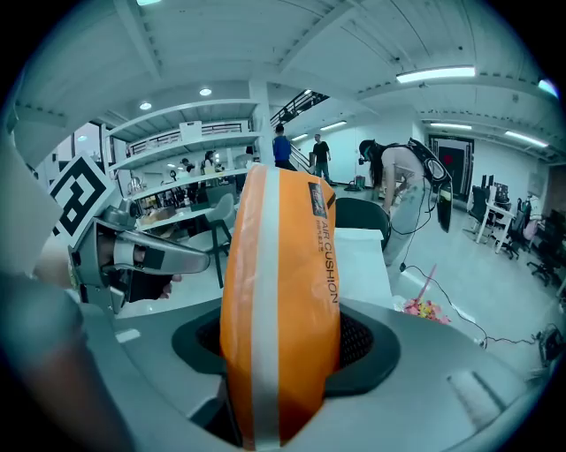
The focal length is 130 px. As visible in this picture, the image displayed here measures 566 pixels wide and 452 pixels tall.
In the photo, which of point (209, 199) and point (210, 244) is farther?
point (209, 199)

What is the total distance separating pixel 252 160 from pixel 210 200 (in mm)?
740

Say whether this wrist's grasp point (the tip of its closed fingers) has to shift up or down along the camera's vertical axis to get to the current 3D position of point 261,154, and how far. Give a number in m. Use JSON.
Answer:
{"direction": "up", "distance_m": 1.148}

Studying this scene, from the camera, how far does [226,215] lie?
1.11 meters

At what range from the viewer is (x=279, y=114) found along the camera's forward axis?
17.347 ft

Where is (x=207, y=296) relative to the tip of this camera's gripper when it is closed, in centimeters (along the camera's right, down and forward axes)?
(-71.9, 57.6, 100.2)

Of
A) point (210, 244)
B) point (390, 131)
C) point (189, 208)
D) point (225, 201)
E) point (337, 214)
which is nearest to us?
point (337, 214)

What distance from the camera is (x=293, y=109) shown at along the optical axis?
4.44 m

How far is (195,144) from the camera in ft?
4.03

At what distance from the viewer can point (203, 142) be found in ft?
4.10

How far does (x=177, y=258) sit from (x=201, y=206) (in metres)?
1.61

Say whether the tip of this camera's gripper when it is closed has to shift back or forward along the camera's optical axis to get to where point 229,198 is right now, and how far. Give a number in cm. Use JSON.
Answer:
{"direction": "forward", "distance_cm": 113.1}

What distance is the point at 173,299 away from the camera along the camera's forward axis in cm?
106.4

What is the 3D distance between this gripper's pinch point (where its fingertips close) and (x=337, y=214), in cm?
73.2

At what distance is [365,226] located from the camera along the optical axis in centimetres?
59.1

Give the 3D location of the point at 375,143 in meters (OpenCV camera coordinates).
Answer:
(0.867, -0.822, 0.981)

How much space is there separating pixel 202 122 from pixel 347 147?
4593mm

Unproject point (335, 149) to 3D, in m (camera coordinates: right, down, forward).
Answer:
(2.038, -3.159, 4.551)

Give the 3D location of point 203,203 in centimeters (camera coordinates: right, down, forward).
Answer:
(-94.7, -32.5, 144.8)

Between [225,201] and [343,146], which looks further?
[343,146]

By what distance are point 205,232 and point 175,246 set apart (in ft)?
4.70

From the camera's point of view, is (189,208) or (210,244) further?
(189,208)

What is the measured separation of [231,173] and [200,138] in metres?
0.54

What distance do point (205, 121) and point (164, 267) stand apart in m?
2.32

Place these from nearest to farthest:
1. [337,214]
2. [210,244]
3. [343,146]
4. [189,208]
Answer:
[337,214]
[210,244]
[189,208]
[343,146]

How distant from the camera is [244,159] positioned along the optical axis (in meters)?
1.53

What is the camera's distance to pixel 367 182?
3878 mm
